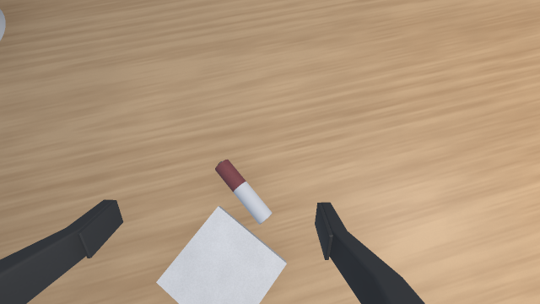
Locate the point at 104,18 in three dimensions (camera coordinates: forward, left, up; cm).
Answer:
(16.6, 12.8, 10.4)

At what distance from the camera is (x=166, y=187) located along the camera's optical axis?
0.452ft

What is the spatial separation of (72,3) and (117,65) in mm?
69

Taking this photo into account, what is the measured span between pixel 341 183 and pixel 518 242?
0.383 ft

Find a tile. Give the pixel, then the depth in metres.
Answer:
(222, 265), 0.122 metres

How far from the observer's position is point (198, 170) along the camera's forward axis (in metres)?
0.141

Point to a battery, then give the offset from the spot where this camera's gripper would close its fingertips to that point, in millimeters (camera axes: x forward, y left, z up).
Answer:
[243,191], offset (20, -10, 7)

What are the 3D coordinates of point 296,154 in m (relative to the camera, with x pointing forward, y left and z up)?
(0.145, -0.018, -0.001)

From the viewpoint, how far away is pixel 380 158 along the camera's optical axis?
14.6 centimetres

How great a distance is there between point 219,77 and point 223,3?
0.066m

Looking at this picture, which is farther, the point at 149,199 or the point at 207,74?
the point at 207,74

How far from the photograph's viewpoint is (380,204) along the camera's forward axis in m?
0.139

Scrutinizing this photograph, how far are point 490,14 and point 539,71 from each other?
0.191 ft

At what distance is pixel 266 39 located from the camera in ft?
0.542

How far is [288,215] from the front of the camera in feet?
0.446

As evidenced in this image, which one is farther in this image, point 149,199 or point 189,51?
point 189,51

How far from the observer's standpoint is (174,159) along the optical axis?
142mm

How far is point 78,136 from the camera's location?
144mm
